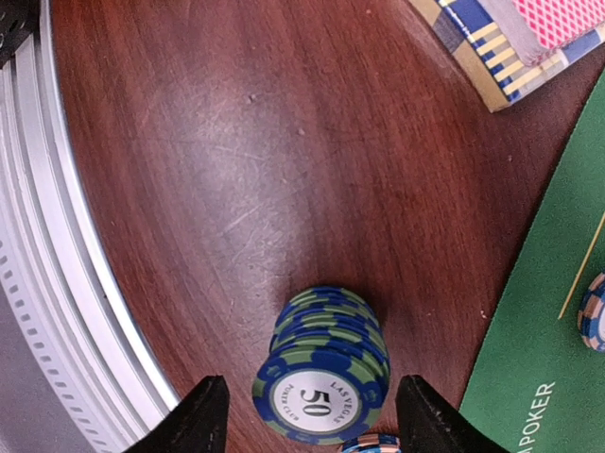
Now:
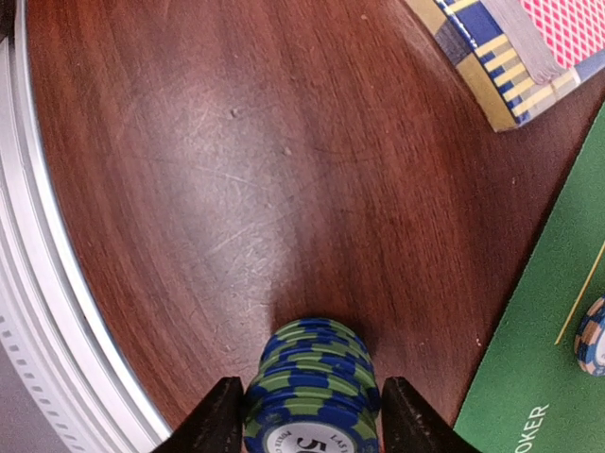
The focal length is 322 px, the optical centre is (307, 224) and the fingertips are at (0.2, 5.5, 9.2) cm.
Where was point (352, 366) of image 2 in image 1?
[360, 324]
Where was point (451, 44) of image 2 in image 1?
[447, 33]
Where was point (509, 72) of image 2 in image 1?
[500, 55]
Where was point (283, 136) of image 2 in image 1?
[297, 118]
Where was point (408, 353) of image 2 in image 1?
[416, 323]
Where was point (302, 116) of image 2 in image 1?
[314, 100]
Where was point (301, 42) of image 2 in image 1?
[312, 35]
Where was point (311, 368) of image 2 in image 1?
[323, 324]
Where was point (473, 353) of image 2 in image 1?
[478, 325]
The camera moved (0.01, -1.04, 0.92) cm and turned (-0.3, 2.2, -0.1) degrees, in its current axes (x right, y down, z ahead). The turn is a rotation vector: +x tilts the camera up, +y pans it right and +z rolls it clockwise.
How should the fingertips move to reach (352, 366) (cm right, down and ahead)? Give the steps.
Same point in image 1: (360, 324)
Lens distortion: too large to triangulate
Estimated depth ≈ 8.5 cm
Right of the camera ≈ 1.3 cm
Down from the camera ≈ 4.1 cm
Offset = (right, down, depth) - fingertips = (1.3, 4.1, 8.5) - (0.2, 5.5, 9.2) = (1.1, -1.4, -0.7) cm
Between the fingers? maybe
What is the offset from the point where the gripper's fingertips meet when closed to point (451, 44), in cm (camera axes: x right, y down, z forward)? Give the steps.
Same point in image 1: (447, 33)
Lens distortion: too large to triangulate
Estimated depth ≈ 8.4 cm
Right of the camera ≈ 4.6 cm
Down from the camera ≈ -5.7 cm
Offset = (right, down, depth) - fingertips = (4.6, -5.7, 8.4) - (0.2, 5.5, 9.2) = (4.4, -11.2, -0.8) cm
Between the fingers? no
